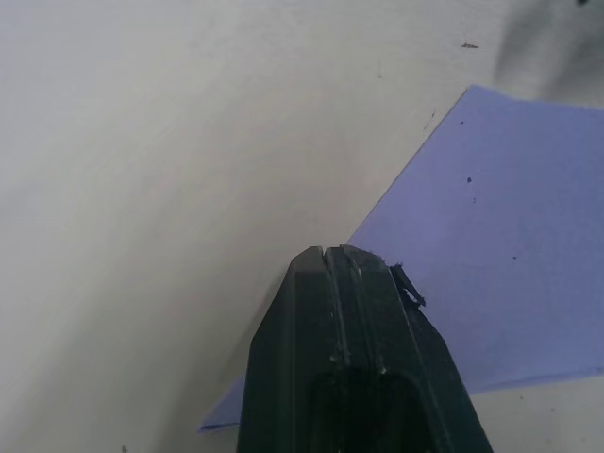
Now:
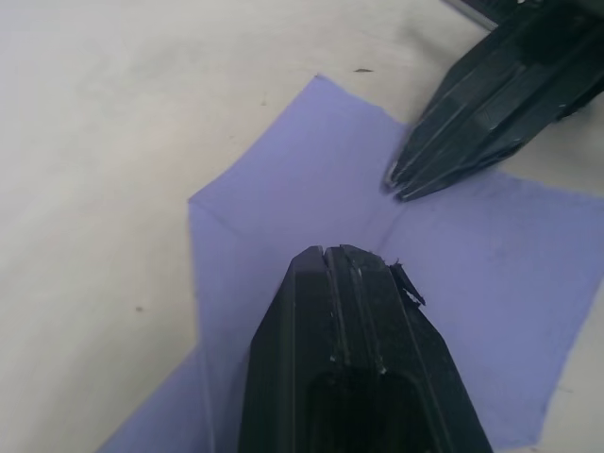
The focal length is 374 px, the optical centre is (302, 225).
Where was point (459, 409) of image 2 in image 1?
on the gripper
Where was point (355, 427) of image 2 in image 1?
on the gripper
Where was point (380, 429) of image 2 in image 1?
on the gripper
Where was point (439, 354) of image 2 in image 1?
on the gripper
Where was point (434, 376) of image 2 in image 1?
on the gripper
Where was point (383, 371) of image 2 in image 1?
on the gripper
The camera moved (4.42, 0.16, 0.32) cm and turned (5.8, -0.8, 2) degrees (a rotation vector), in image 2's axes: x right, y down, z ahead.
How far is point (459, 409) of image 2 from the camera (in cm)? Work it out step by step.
In image 1: it moves with the camera, so can't triangulate
Depth ≈ 5.5 cm
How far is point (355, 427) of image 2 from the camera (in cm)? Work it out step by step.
In image 1: it moves with the camera, so can't triangulate
Depth ≈ 5.4 cm
